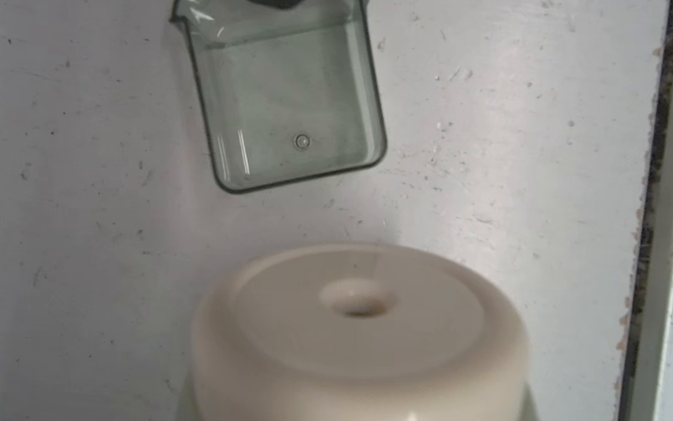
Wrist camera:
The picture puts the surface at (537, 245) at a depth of 15.4 centimetres.
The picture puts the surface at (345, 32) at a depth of 14.7 centimetres.
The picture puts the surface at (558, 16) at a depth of 15.1 centimetres.
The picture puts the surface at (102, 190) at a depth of 14.6 centimetres.
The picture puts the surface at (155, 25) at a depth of 14.5 centimetres.
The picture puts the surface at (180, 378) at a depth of 15.0 centimetres.
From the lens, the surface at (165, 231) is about 14.8 centimetres away.
